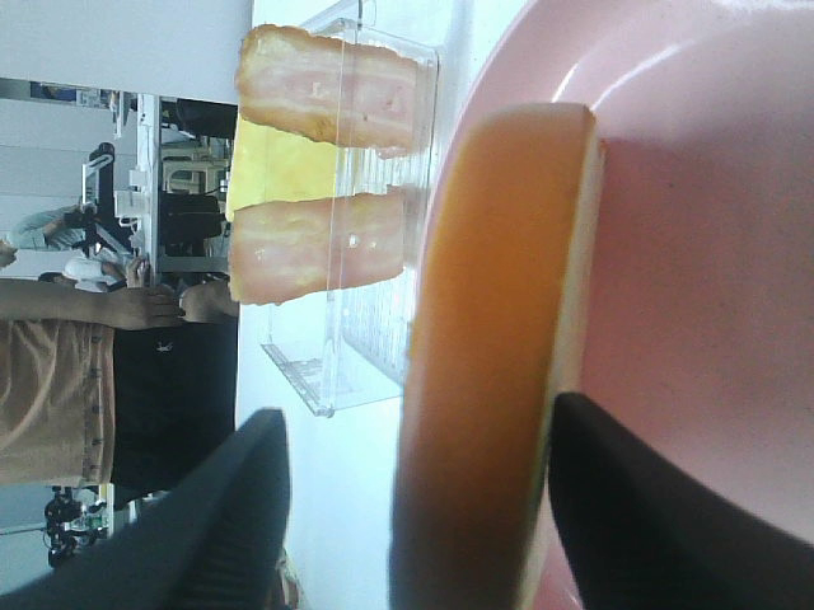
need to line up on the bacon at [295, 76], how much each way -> left by 4.3 centimeters and up by 5.7 centimeters
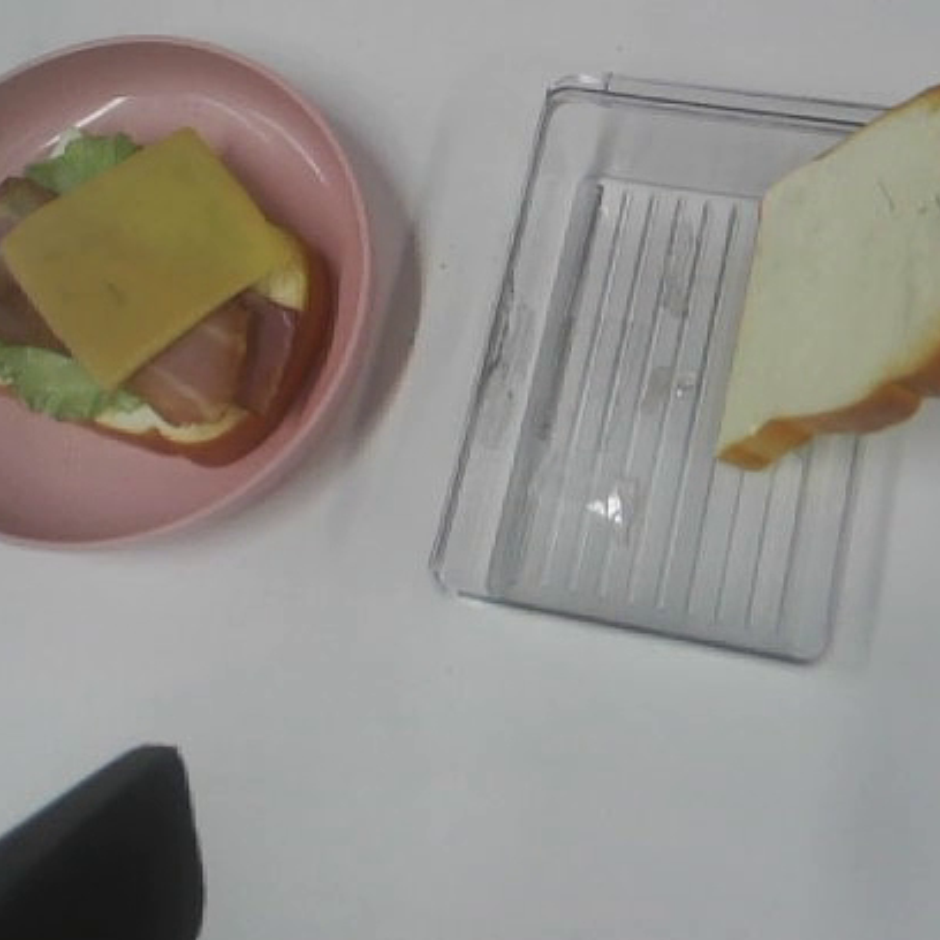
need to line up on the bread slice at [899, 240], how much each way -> right by 9.1 centimeters and up by 2.3 centimeters
